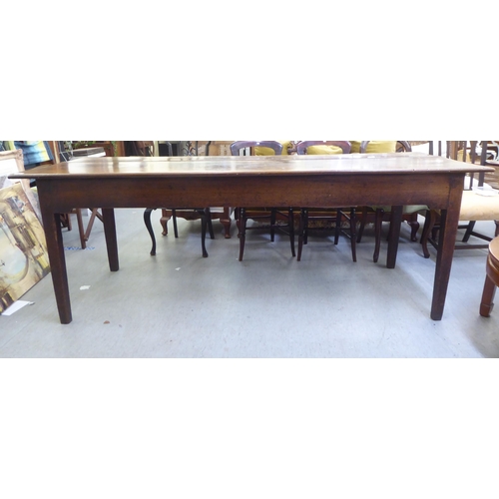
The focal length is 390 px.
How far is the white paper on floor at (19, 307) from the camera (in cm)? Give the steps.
Endpoints: (2, 315), (31, 301)
Physical span ≈ 18.5 cm
Span in the image = √((31 - 2)² + (315 - 301)²) = 32 px
Depth = focal length · physical span / span in the image = 390 · 18.5 / 32 = 225.5 cm
